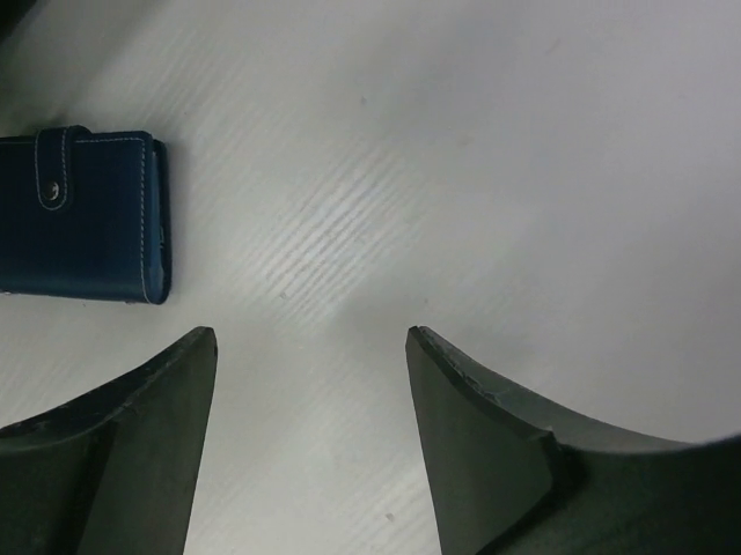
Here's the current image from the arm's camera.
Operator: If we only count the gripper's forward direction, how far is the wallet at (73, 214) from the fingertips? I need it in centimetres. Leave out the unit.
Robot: 8.4
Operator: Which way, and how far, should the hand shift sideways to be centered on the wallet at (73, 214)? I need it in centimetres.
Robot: left by 10.7
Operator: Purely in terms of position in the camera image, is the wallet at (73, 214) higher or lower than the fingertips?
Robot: higher
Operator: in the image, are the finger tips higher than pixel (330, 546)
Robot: yes
